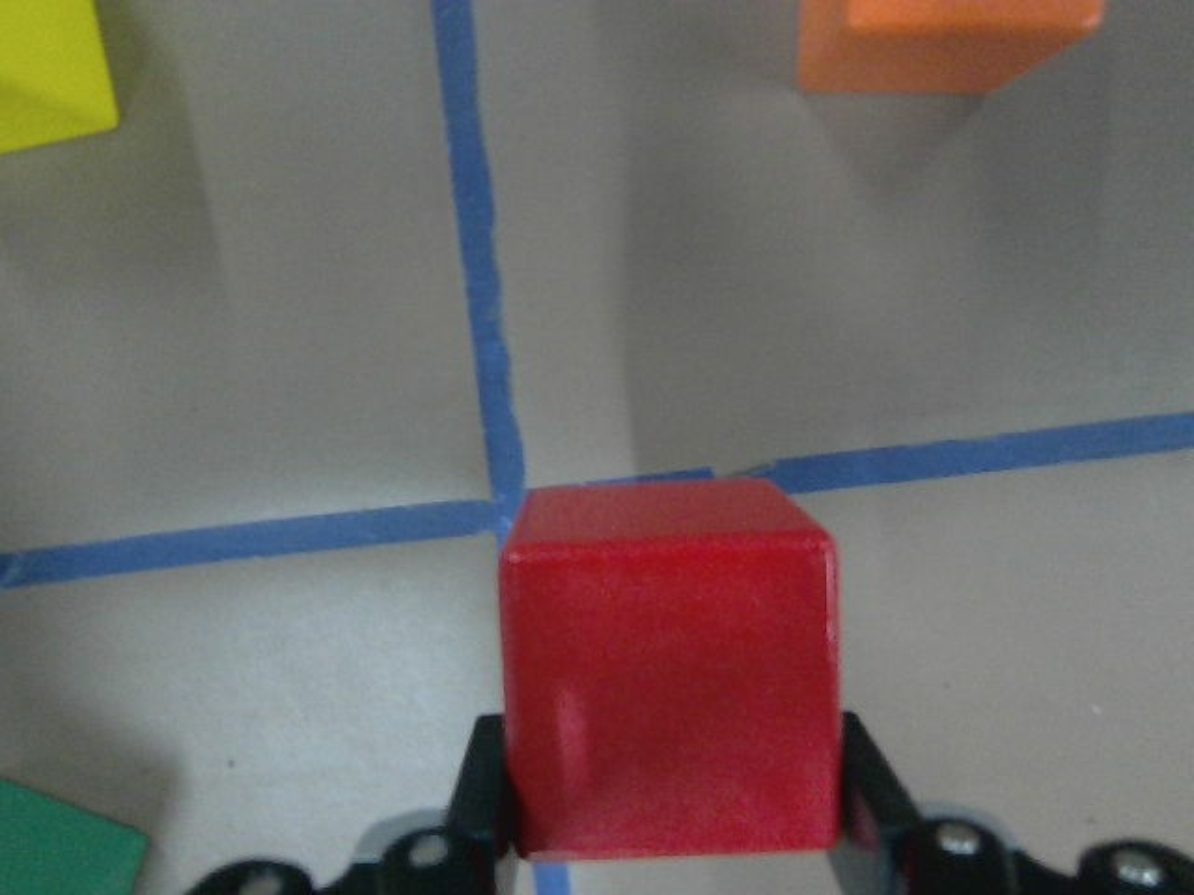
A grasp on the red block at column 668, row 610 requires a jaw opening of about five centimetres.
